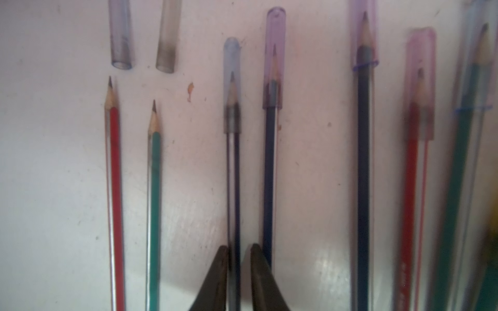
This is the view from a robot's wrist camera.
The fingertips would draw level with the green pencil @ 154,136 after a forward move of 3.7 cm.
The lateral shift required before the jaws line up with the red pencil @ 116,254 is 8.2 cm left.
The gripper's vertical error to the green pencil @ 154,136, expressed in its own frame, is 5.0 cm up.
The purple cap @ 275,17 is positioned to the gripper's right.
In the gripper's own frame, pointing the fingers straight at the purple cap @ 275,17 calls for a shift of 1.7 cm right and 10.7 cm up.
